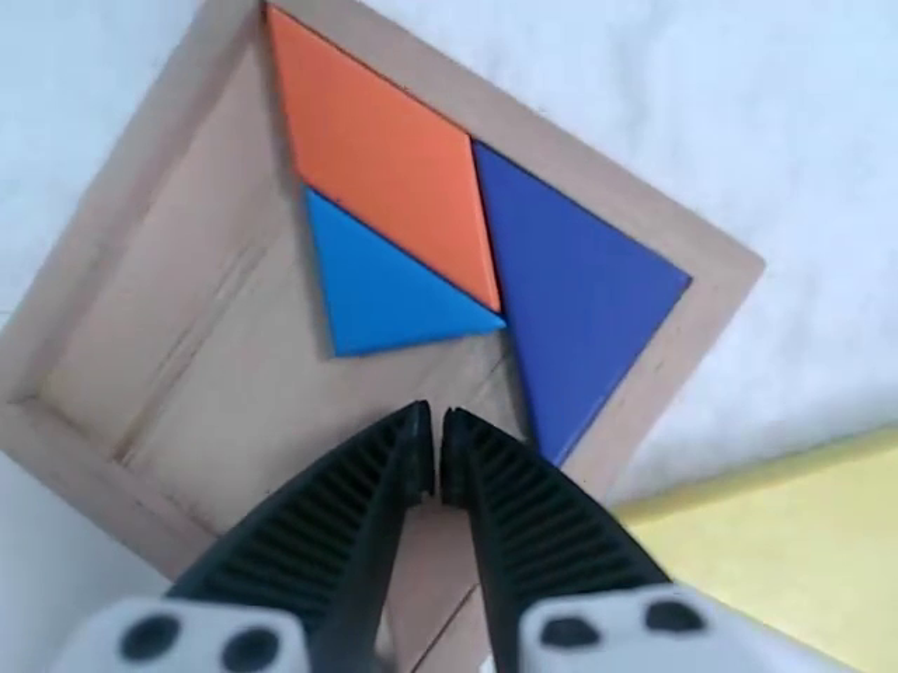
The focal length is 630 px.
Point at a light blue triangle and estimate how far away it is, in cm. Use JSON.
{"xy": [380, 288], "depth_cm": 12.7}
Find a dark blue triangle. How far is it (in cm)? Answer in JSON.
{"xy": [575, 295], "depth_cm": 12.3}
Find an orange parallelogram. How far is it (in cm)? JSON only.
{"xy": [380, 156], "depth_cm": 12.5}
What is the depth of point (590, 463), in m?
0.125
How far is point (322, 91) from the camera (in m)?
0.126
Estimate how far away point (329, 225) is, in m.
0.127
